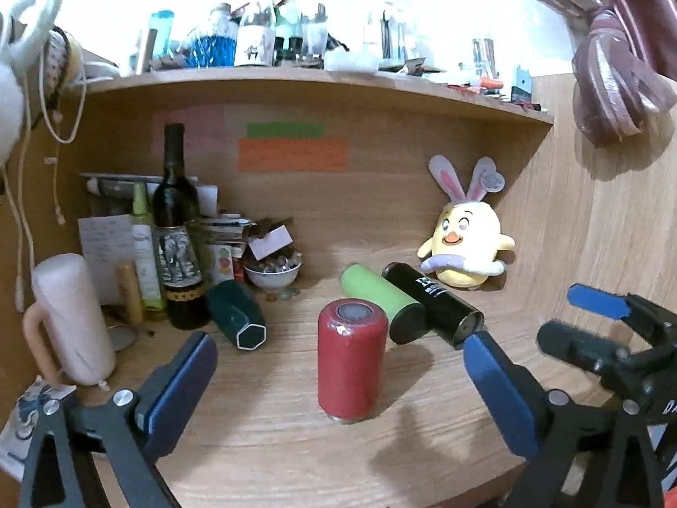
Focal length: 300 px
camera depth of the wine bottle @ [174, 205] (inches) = 13.8
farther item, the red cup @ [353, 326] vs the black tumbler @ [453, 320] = black tumbler
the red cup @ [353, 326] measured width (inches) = 2.2
